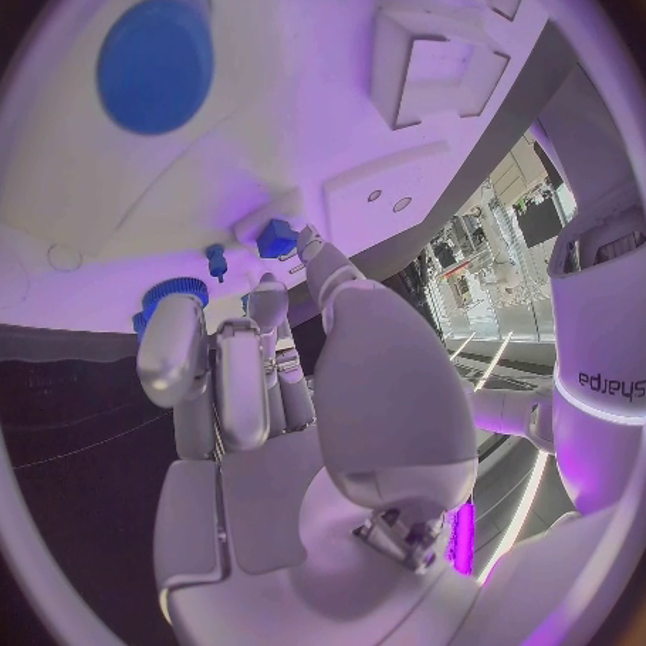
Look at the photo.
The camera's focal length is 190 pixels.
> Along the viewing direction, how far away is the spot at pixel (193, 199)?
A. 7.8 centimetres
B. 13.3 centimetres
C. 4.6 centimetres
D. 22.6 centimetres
A
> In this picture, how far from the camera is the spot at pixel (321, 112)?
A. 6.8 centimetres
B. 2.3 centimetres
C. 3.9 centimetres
A
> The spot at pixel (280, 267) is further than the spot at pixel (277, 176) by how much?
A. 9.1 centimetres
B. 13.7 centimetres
A
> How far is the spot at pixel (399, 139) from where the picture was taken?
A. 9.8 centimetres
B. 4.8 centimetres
A
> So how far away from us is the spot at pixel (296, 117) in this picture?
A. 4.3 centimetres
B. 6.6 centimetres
B
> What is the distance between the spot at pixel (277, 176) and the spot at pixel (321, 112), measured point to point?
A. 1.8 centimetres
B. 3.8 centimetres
B
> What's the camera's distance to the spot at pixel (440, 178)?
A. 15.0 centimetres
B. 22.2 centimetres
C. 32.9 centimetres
A
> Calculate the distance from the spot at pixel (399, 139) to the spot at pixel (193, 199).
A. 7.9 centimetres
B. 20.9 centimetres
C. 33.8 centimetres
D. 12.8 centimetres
D
